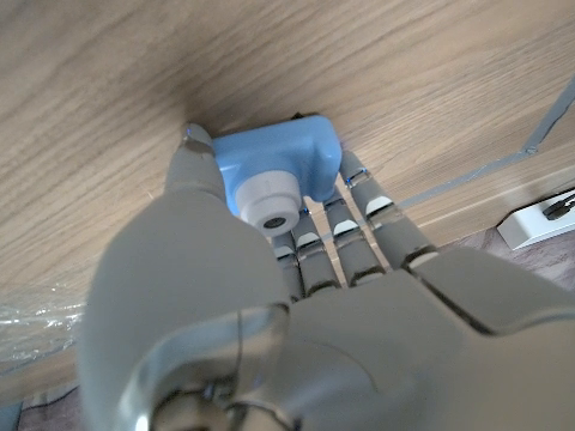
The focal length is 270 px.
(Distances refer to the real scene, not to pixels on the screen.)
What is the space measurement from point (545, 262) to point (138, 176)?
0.601m

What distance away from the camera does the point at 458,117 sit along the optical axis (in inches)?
7.73

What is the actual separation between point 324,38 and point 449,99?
0.344ft

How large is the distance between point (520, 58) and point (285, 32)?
0.148 meters

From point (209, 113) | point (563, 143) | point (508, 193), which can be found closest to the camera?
point (209, 113)

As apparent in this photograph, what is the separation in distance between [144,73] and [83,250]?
155 millimetres

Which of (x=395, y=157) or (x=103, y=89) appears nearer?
(x=103, y=89)

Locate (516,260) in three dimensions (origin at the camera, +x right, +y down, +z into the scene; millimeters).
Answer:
(389, 71, 468)

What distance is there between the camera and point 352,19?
0.117 meters

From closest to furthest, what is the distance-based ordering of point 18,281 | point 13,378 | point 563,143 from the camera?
point 18,281, point 563,143, point 13,378

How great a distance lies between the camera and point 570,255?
1.474ft

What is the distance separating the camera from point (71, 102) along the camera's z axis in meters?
0.110

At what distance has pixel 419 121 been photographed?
187 millimetres

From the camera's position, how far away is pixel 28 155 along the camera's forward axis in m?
0.123

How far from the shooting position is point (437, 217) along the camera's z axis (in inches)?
14.31

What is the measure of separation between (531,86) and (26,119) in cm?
29.0

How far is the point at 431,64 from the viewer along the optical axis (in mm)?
149

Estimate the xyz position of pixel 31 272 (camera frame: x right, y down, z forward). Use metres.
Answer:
(-0.205, 0.042, 0.204)

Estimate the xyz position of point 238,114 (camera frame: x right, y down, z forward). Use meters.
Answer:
(-0.026, -0.048, 0.139)

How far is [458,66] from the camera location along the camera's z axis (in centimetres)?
15.6

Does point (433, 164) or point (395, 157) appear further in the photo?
point (433, 164)

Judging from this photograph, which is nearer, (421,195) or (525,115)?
(525,115)

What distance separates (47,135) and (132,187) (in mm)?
47
